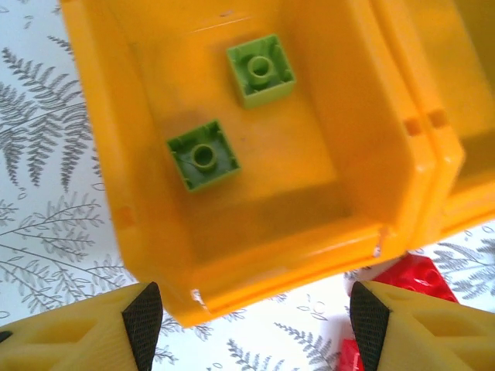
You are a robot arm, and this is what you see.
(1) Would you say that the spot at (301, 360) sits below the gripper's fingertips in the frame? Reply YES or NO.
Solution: YES
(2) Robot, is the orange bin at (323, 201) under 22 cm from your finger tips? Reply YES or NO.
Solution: YES
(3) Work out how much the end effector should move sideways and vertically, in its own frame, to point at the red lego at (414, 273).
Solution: right 9.0 cm, down 4.5 cm
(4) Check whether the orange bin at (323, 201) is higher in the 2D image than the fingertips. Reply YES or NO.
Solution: YES
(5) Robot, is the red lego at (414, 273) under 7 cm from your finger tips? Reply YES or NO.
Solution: NO
